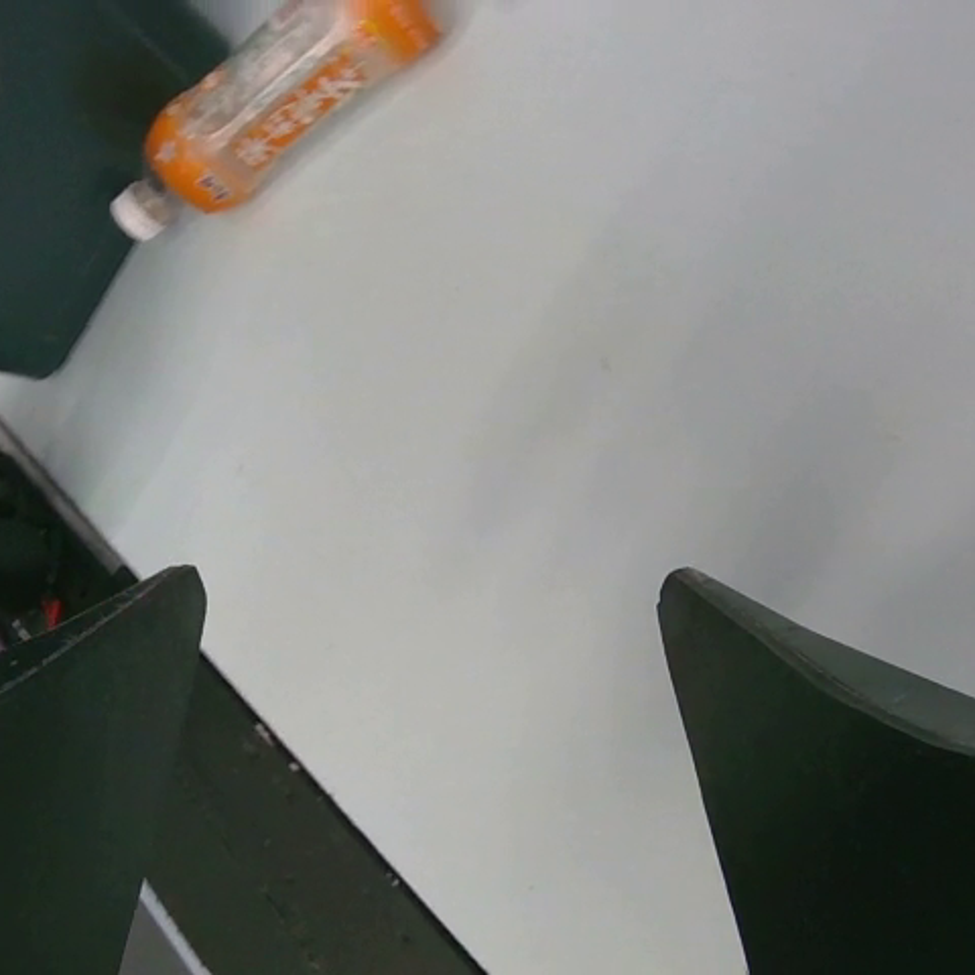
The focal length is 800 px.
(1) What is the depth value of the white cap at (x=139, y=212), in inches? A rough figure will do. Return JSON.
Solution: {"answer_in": 18}
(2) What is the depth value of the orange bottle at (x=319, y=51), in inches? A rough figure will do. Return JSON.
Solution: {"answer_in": 16}
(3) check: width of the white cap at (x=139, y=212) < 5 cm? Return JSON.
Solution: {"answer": true}
